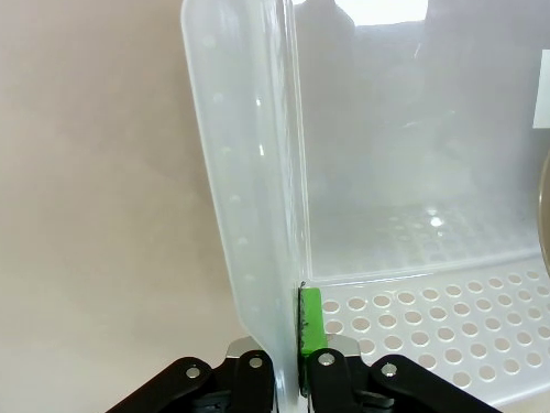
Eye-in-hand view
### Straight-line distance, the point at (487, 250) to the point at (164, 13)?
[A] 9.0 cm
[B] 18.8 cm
B

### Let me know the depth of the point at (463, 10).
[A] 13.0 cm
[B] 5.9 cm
A

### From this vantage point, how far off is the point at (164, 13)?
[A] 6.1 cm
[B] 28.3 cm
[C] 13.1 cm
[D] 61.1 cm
C

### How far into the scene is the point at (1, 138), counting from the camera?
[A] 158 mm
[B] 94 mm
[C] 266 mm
A

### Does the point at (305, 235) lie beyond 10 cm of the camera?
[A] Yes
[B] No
A

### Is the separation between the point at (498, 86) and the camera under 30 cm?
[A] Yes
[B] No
A

